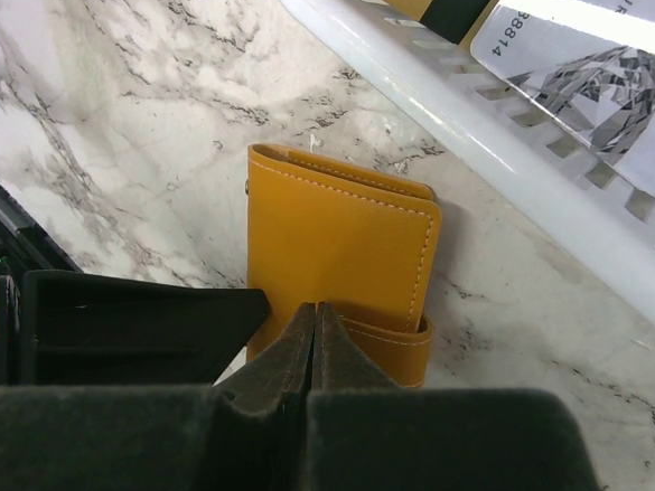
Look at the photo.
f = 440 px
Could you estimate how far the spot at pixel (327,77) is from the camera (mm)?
147 mm from the camera.
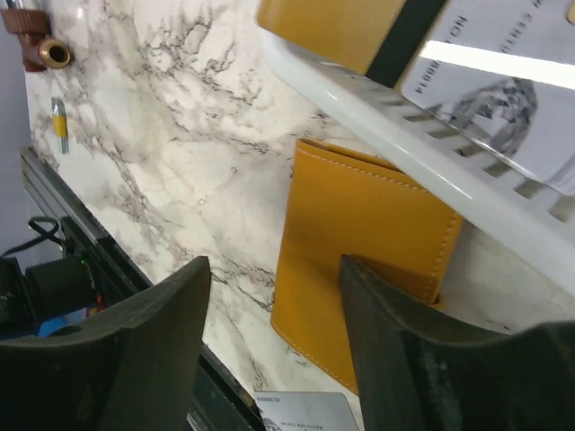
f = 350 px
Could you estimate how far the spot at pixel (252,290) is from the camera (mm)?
224 mm from the camera.
